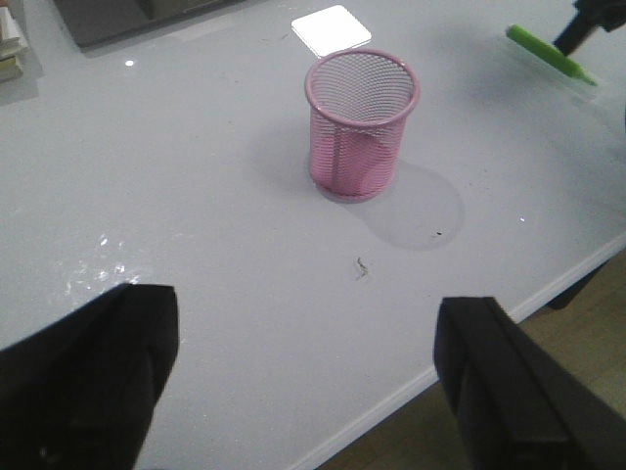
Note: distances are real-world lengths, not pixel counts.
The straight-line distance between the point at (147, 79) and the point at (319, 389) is 36.9 centimetres.
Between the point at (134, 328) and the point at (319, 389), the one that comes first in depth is the point at (134, 328).
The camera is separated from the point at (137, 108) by 49.3 centimetres.
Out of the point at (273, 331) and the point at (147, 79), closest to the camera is the point at (273, 331).
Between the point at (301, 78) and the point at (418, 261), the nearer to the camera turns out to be the point at (418, 261).
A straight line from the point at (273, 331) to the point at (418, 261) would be 13.1 centimetres long.
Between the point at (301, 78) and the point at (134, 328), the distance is 46.1 centimetres.
